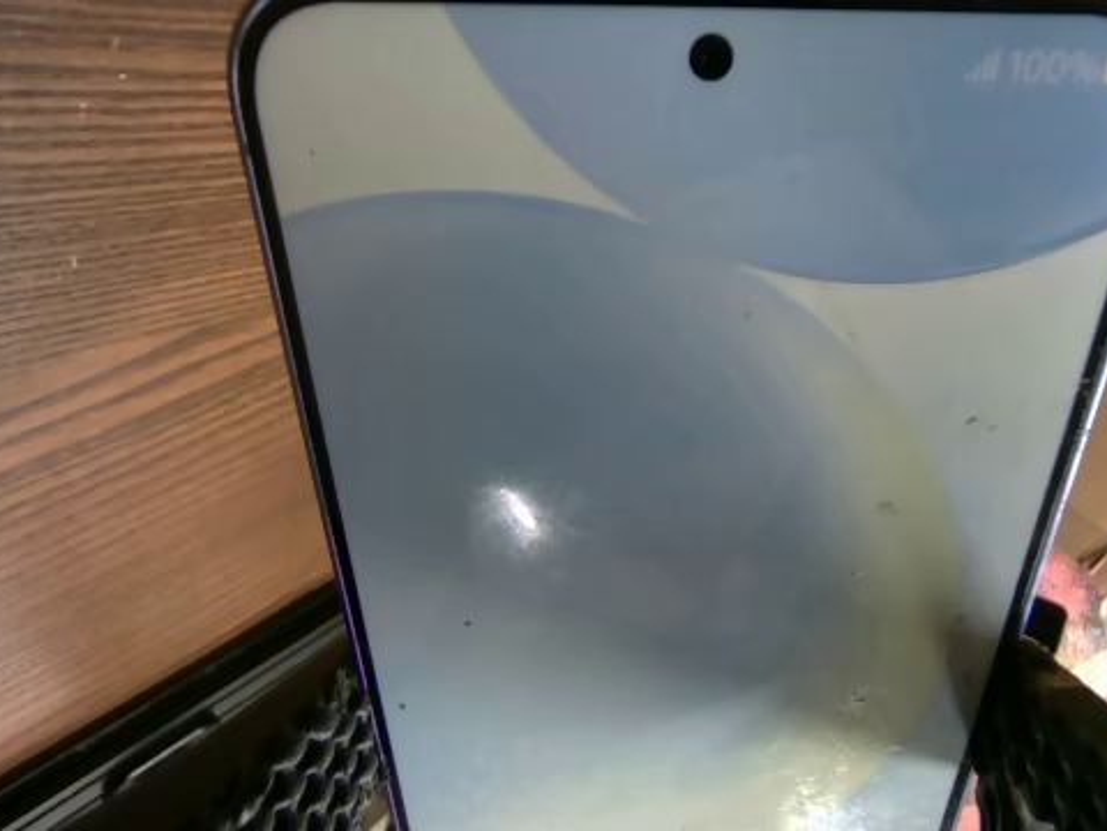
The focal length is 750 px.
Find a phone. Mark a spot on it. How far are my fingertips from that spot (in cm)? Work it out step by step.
Where the fingertips would meet: at (642, 682), depth ~ 9.5 cm
Phone: at (695, 465), depth ~ 8.0 cm
Ahead = object depth - fingertip depth = 8.0 - 9.5 = -1.5 cm
Right of the fingertips ~ 0.6 cm
Down from the fingertips ~ -2.9 cm
Total distance = sqrt(ahead**2 + right**2 + down**2) = sqrt((-1.5)**2 + 0.6**2 + (-2.9)**2) = 3.3 cm
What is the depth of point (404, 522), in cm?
8.4
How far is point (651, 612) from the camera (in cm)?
8.9
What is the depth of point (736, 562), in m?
0.085
